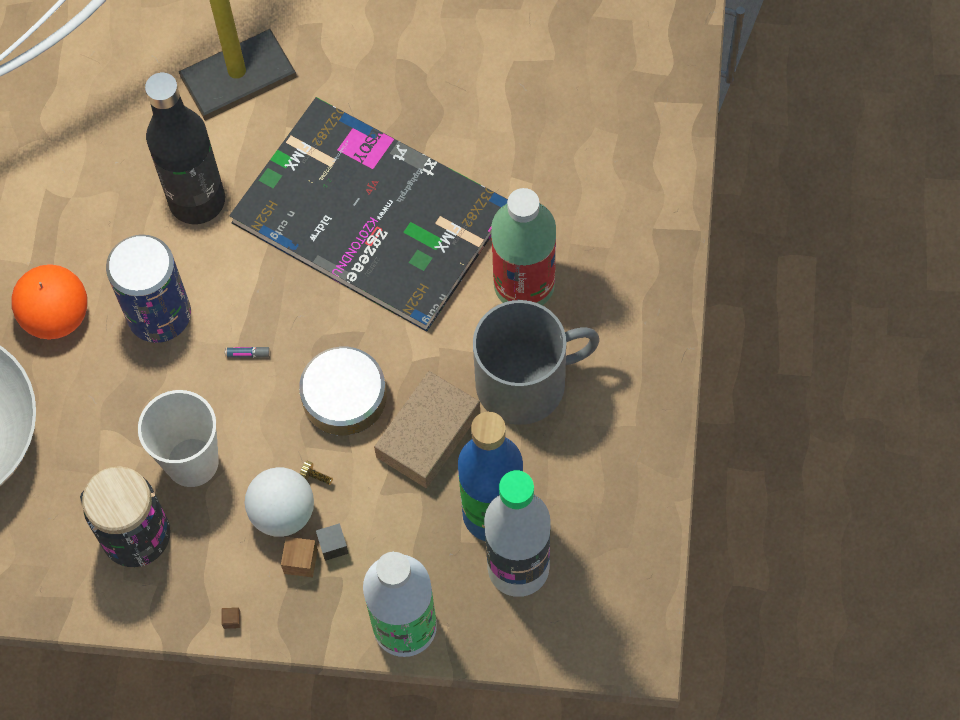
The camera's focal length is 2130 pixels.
Prompt: Find the distance between the ball @ (279, 502) and the camera. Use meters. Round it.
Response: 2.0 m

Prompt: Where along the depth axis is the cup @ (181, 436), counting from the camera, in meters? Round it.
Response: 2.1 m

Prompt: Now find how far the jar @ (126, 516) is from the can @ (148, 288). Use meters. Round it.
Response: 0.2 m

Prompt: Distance of the jar @ (126, 516) from the lens, in meters? Round it.
Response: 2.0 m

